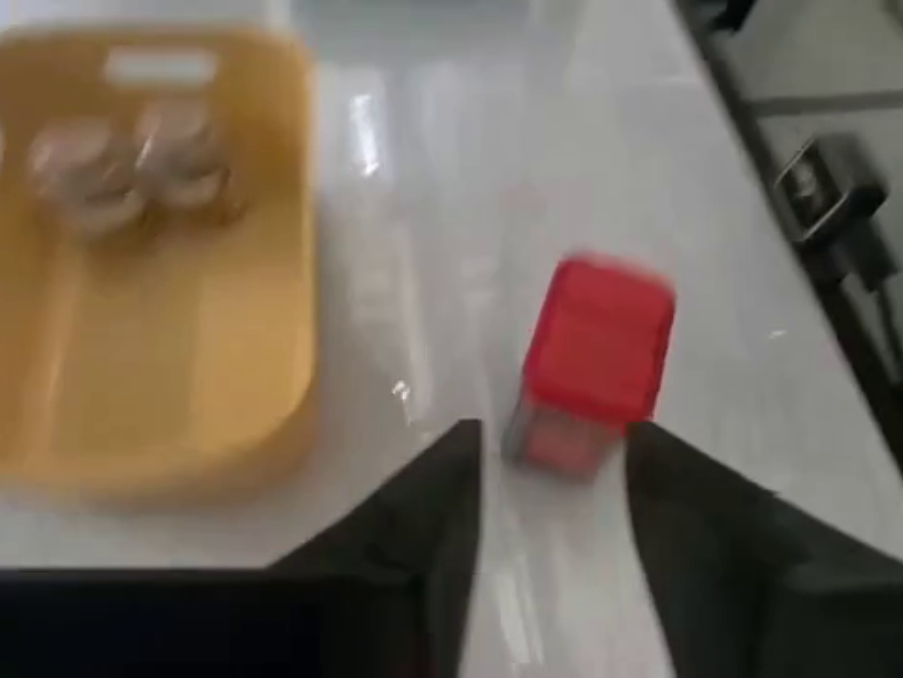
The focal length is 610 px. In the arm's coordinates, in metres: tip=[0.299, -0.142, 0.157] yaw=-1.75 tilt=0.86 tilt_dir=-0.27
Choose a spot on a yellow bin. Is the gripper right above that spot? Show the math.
Yellow bin: pixel (117, 385)
Spot straight below the gripper: (490, 584)
Gap right in the image: about -0.170 m
Gap up in the image: about 0.080 m
Image right, in the arm's axes = (cos(yaw), sin(yaw)) = (cos(-1.75), sin(-1.75)) = (-0.178, -0.984)
Image up, in the arm's axes = (-sin(yaw), cos(yaw)) = (0.984, -0.178)
Move = gap right * image right + gap up * image up = -0.170 * (-0.178, -0.984) + 0.080 * (0.984, -0.178) = (0.109, 0.153) m
Goal = tip + move = (0.299, -0.142) + (0.109, 0.153) = (0.408, 0.011) m
Distance to move = sqrt(0.109^2 + 0.153^2) = 0.188 m
Lined up (within 0.02 m)? 0.188 >= 0.02, so no
